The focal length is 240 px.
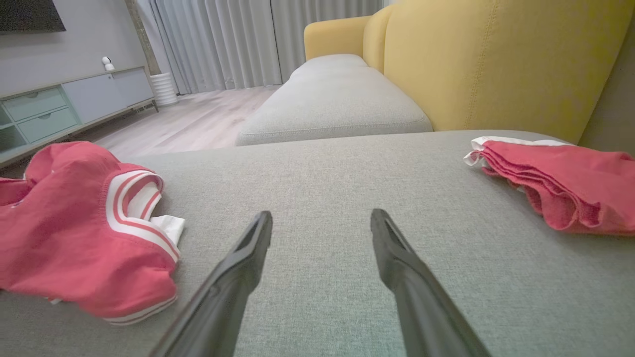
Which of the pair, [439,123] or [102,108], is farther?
[102,108]

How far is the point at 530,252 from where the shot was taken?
7.71 inches

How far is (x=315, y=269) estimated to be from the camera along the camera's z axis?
0.201 m

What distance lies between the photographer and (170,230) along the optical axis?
246 mm

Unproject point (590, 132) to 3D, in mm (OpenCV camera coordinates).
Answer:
(635, -153, 539)

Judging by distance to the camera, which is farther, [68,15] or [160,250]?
[68,15]

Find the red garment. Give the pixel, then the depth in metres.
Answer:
(560, 179), 0.198 metres

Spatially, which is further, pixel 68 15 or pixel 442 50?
pixel 68 15

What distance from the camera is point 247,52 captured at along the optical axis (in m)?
3.458

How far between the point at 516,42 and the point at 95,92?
9.594 ft

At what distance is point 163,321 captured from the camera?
180 mm

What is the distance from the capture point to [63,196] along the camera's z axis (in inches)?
7.37

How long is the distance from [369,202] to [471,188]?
0.382 feet

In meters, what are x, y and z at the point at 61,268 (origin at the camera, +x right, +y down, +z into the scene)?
(-0.183, 0.051, 0.166)

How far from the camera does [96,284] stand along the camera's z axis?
0.160 metres

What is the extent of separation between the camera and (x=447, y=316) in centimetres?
6.2

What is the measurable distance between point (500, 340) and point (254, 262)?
0.167 metres

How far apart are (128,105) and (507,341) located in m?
3.271
